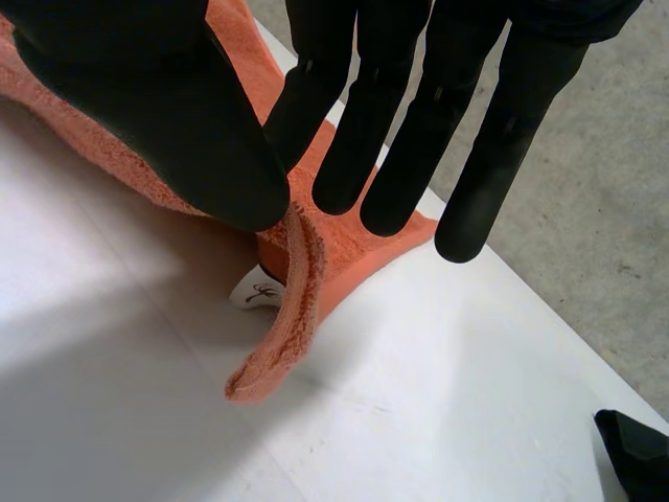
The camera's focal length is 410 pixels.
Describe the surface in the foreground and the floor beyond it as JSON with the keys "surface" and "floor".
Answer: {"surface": "smooth white tabletop", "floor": "speckled grey"}
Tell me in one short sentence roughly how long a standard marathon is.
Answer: A standard marathon is about 42.2 kilometres long.
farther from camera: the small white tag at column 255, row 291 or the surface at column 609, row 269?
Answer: The surface at column 609, row 269.
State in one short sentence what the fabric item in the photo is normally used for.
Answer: It is normally used for drying or wiping things.
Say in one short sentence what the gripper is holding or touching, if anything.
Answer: The black fingers appear to be touching an orange terry cloth.
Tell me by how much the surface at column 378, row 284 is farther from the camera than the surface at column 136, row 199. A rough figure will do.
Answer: Approximately 4 inches.
